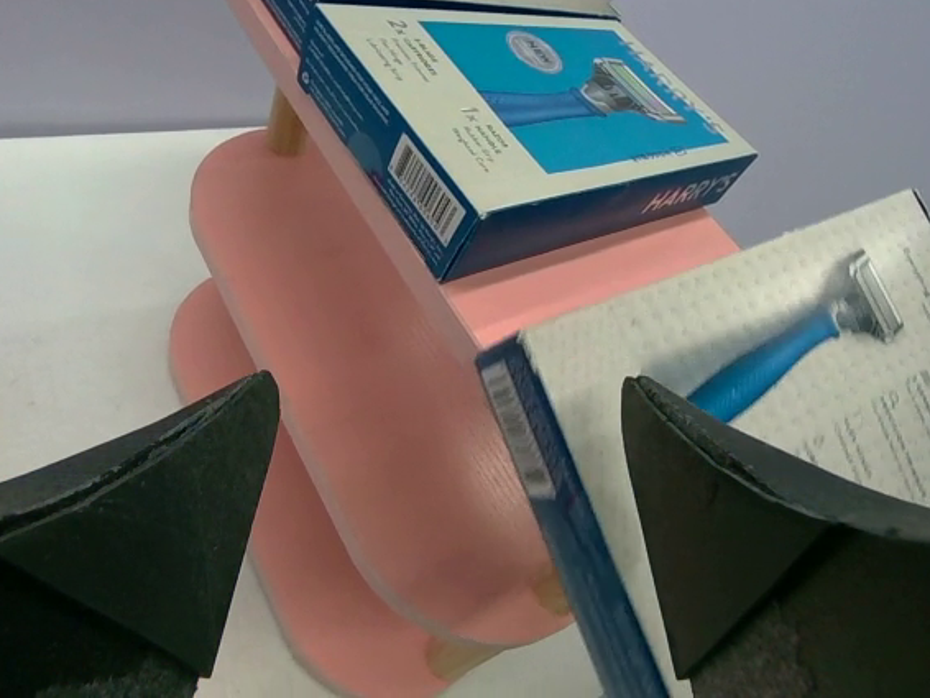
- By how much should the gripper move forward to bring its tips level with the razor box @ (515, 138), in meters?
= 0.116
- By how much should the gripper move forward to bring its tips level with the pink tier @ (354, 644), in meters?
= 0.021
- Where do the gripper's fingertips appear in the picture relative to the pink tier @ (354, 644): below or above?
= above
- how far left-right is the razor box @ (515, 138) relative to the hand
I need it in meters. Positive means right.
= +0.018
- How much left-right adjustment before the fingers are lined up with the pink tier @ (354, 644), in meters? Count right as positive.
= -0.079
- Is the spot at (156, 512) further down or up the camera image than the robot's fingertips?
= down
